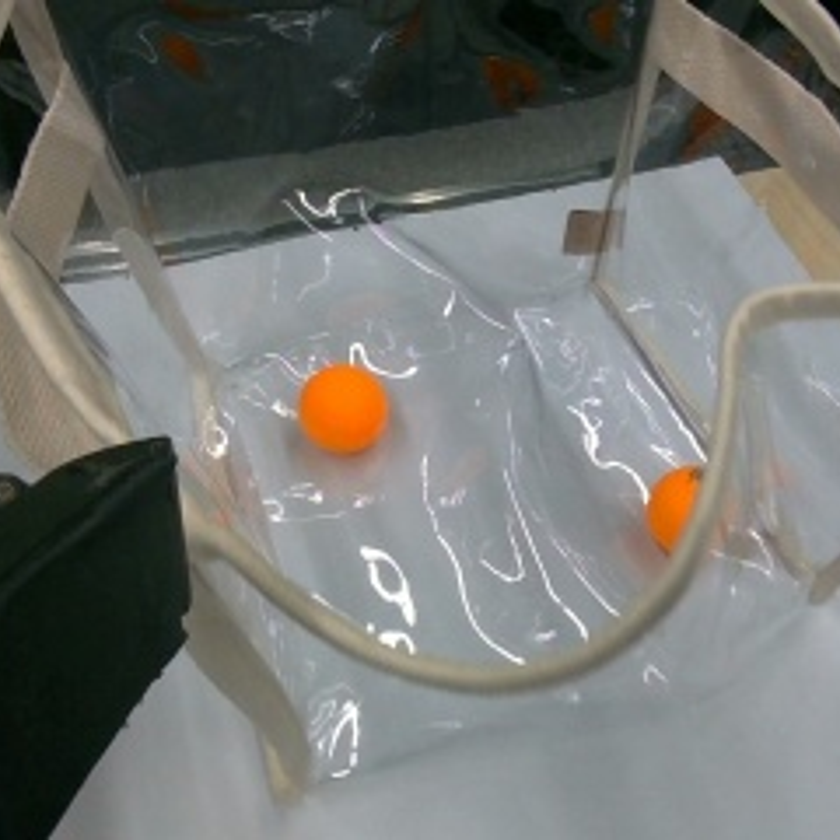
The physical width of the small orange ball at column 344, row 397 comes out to 0.039 metres.
